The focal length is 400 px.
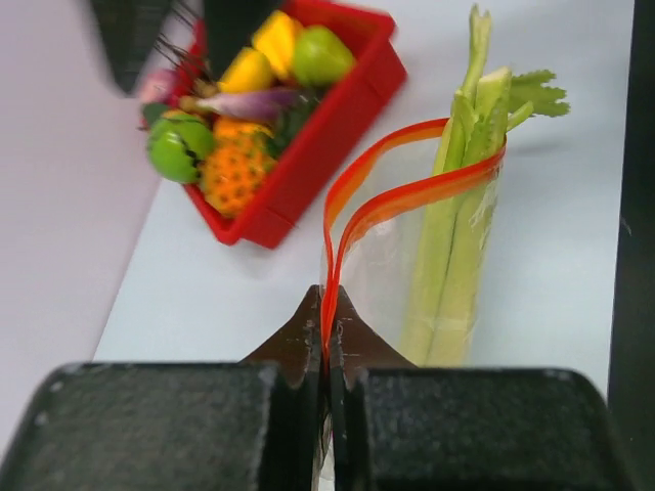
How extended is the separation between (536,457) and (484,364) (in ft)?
0.964

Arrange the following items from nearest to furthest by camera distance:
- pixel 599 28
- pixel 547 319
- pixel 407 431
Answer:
pixel 407 431
pixel 547 319
pixel 599 28

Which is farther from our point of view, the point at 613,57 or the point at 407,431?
the point at 613,57

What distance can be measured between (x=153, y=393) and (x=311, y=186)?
0.426 meters

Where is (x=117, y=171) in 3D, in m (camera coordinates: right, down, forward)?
(-0.358, -0.117, 0.674)

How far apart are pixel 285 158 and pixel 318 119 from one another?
0.051m

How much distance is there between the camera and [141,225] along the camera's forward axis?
70.6cm

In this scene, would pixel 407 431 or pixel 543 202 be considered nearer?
pixel 407 431

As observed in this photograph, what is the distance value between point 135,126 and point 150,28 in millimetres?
629

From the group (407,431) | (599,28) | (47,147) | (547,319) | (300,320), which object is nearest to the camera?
(407,431)

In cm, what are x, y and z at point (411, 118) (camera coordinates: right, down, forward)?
(8.6, -13.0, 42.7)

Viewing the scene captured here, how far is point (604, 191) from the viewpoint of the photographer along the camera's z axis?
0.292m

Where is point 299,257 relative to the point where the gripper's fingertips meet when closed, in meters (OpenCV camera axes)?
(-0.033, 0.000, 0.304)

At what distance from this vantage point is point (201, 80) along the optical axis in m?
0.601

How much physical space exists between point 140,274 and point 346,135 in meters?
0.419

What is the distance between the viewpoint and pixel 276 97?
0.489 m

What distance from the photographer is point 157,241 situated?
2.154 ft

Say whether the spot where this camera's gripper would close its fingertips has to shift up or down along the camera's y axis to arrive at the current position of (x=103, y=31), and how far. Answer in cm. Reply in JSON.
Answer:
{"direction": "up", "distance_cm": 9.5}

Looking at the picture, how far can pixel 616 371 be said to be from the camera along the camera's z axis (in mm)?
251

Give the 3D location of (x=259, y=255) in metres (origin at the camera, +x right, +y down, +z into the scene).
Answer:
(-0.088, 0.017, 0.498)

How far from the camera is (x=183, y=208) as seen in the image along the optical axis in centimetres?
64.7

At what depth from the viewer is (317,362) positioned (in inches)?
3.24

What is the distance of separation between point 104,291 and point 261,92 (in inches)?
16.57

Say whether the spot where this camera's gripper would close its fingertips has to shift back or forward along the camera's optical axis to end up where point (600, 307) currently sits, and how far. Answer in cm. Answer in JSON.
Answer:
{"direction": "forward", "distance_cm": 11.9}

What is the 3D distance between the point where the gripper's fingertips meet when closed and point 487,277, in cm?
21.3

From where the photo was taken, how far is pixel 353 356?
8.6 cm

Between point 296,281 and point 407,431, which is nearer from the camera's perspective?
point 407,431
